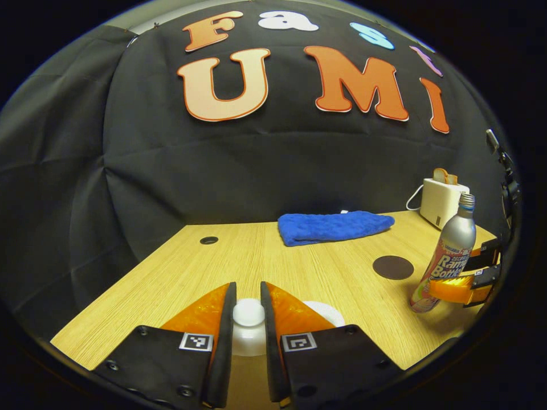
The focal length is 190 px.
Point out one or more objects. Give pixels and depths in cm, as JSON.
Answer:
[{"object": "teacup lid", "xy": [249, 328], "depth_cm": 8.6}]

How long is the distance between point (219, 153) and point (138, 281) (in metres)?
0.472

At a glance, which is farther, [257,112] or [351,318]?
[257,112]

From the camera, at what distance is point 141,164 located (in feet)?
1.602

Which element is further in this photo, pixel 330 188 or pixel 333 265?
pixel 330 188

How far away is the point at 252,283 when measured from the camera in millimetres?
312

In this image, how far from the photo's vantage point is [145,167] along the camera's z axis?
496 mm

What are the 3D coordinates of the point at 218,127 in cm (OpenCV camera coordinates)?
(-16.3, -28.0, 50.7)

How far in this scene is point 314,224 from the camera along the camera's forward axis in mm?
519

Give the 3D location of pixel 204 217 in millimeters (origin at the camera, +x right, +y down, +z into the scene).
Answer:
(-243, 52, 613)

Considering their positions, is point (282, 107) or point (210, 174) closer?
point (282, 107)

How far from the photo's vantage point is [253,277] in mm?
331

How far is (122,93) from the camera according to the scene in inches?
14.72

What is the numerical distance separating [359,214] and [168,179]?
2.157 ft

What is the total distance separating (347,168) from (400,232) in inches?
11.41

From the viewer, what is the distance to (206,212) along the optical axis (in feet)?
1.990

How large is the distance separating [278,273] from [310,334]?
29.3 centimetres

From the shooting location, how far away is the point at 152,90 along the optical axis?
420 millimetres
